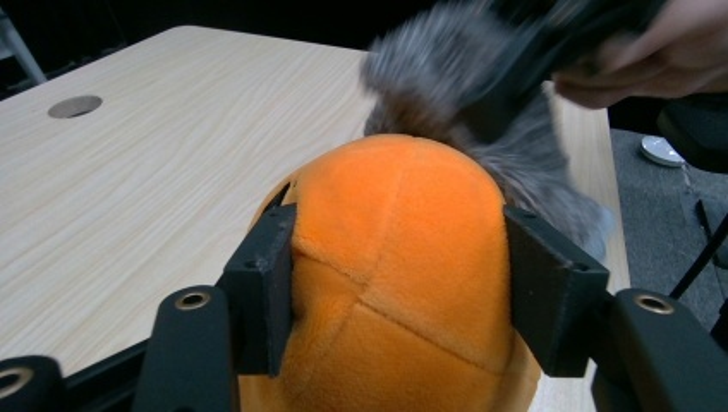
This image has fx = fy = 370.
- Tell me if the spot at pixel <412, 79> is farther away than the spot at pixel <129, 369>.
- Yes
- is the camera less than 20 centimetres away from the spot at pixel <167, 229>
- No
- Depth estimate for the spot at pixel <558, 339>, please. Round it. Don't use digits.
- Seven centimetres
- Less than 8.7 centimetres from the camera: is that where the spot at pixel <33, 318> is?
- No
